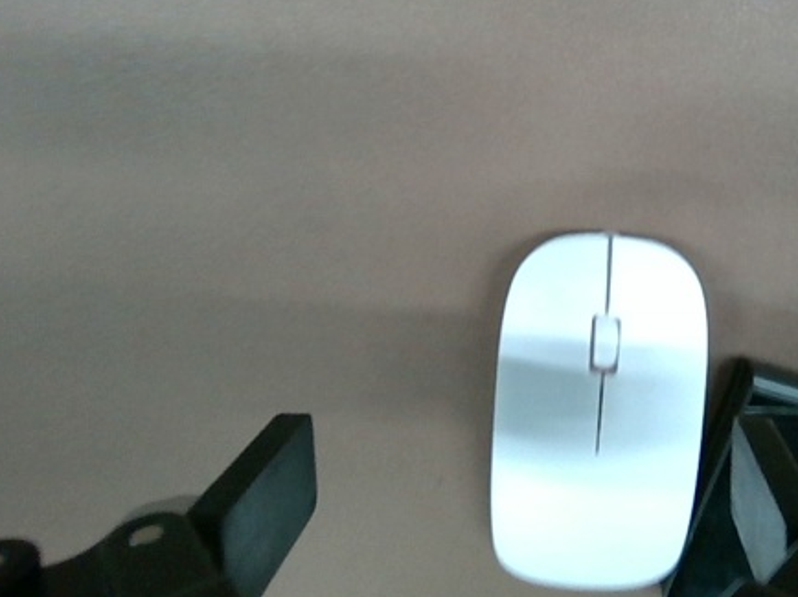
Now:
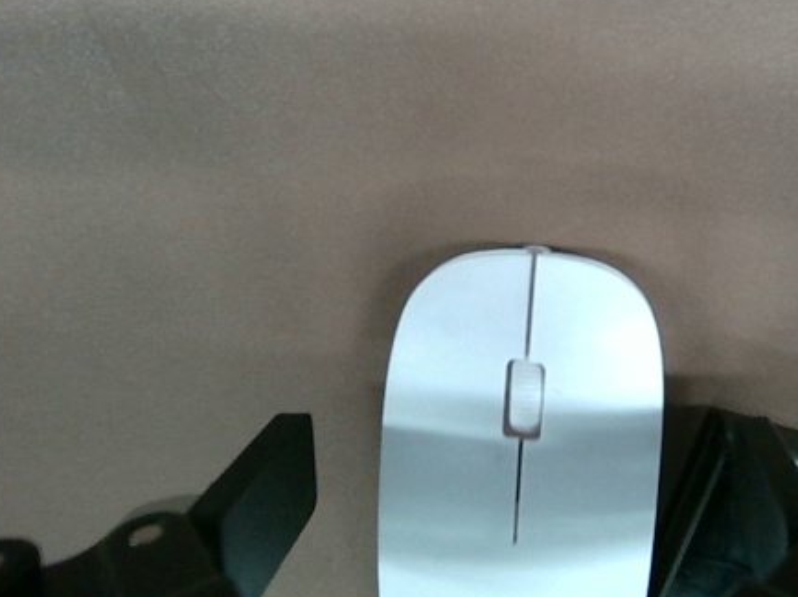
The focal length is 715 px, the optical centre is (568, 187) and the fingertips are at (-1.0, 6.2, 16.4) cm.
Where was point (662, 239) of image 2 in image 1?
[704, 227]
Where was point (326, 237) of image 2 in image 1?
[446, 227]
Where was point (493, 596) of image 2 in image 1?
[580, 493]
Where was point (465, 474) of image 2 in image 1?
[561, 399]
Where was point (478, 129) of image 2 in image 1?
[565, 144]
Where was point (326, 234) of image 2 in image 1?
[446, 224]
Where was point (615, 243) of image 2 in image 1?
[669, 229]
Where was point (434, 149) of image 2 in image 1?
[530, 159]
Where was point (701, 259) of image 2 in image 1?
[733, 242]
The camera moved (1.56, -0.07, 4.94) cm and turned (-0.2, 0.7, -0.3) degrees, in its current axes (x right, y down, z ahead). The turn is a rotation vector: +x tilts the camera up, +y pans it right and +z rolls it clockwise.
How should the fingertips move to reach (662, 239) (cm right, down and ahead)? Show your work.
In image 1: (704, 227)
Lens distortion: small
Corrected for the turn = (704, 227) rotated by (0.2, -0.7, 0.3) degrees = (695, 225)
Disparity in x = 695 − 662 = 33 px
Pixels from centre = 695 − 568 = 127 px
Depth = (focal length × move right − pixels from centre × move ahead) ÷ disparity = (715 × 1.56 − 127 × 4.94) ÷ 33 = (1115.4 − 627.38) ÷ 33 = 488.02 ÷ 33 = 14.8 cm
Right of the camera = (x − centre x) × depth ÷ focal length = (662 − 568) × 14.8 ÷ 715 = 1.9 cm
Down from the camera = (y − centre y) × depth ÷ focal length = (239 − 187) × 14.8 ÷ 715 = 1.1 cm
From the fingertips = (right, down, depth) − fingertips = (1.9, 1.1, 14.8) − (-1.0, 6.2, 16.4) = (2.9, -5.1, -1.6) cm
Between the fingers? no
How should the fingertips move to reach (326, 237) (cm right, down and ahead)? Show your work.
In image 1: (446, 227)
Lens distortion: small
Corrected for the turn = (446, 227) rotated by (0.2, -0.7, 0.3) degrees = (437, 224)
Disparity in x = 437 − 326 = 111 px
Pixels from centre = 437 − 568 = -131 px
Depth = (focal length × move right − pixels from centre × move ahead) ÷ disparity = (715 × 1.56 − (-131) × 4.94) ÷ 111 = (1115.4 − (-647.14)) ÷ 111 = 1762.54 ÷ 111 = 15.9 cm
Right of the camera = (x − centre x) × depth ÷ focal length = (326 − 568) × 15.9 ÷ 715 = -5.4 cm
Down from the camera = (y − centre y) × depth ÷ focal length = (237 − 187) × 15.9 ÷ 715 = 1.1 cm
From the fingertips = (right, down, depth) − fingertips = (-5.4, 1.1, 15.9) − (-1.0, 6.2, 16.4) = (-4.4, -5.1, -0.5) cm
Between the fingers? no
